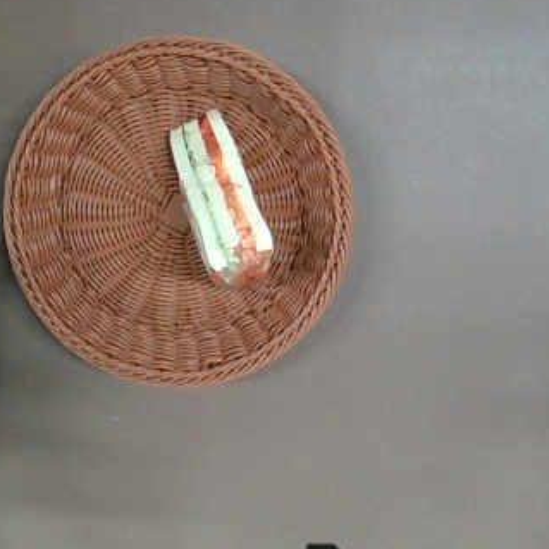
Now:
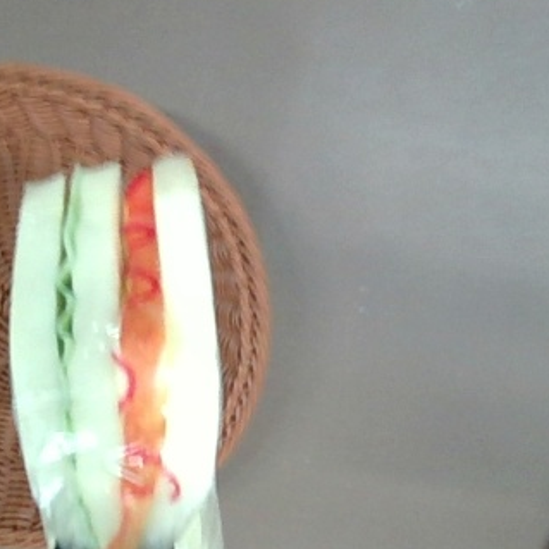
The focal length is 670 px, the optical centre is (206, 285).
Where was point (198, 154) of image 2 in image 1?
[287, 76]
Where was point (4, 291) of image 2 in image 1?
[158, 203]
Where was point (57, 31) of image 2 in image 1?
[173, 15]
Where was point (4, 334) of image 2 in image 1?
[161, 233]
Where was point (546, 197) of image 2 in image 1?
[539, 77]
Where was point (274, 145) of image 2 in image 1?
[335, 71]
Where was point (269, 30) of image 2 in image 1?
out of view
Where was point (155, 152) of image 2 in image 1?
[257, 79]
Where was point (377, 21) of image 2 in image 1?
out of view
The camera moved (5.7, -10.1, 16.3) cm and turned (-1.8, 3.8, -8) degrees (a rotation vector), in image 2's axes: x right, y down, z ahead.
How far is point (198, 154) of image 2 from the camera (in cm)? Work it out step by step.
In image 1: (287, 76)
Lens distortion: small
Corrected for the turn = (287, 76) rotated by (1.8, -3.8, 8) degrees = (273, 65)
Shift in y = 65 − 154 = -89 px
Pixels from centre = 65 − 285 = -220 px
Depth = (focal length × move down − pixels from centre × move ahead) ÷ shift = (670 × (-10.1) − (-220) × 16.3) ÷ (-89) = (-6767 − (-3586)) ÷ (-89) = -3181 ÷ (-89) = 35.7 cm
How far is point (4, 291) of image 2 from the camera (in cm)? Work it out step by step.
In image 1: (158, 203)
Lens distortion: small
Corrected for the turn = (158, 203) rotated by (1.8, -3.8, 8) degrees = (126, 172)
Shift in x = 126 − 4 = 122 px
Pixels from centre = 126 − 206 = -80 px
Depth = (focal length × move right − pixels from centre × move ahead) ÷ shift = (670 × 5.7 − (-80) × 16.3) ÷ 122 = (3819 − (-1304)) ÷ 122 = 5123 ÷ 122 = 42.0 cm
